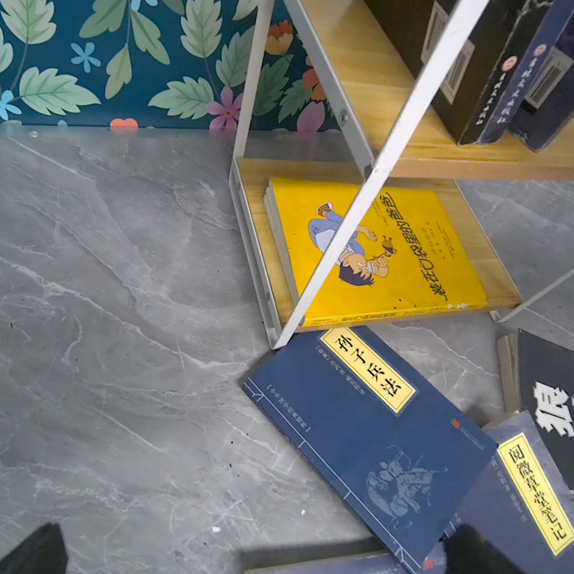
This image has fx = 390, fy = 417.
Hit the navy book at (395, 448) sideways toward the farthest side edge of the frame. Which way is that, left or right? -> Left
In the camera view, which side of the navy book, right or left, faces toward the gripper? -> Left
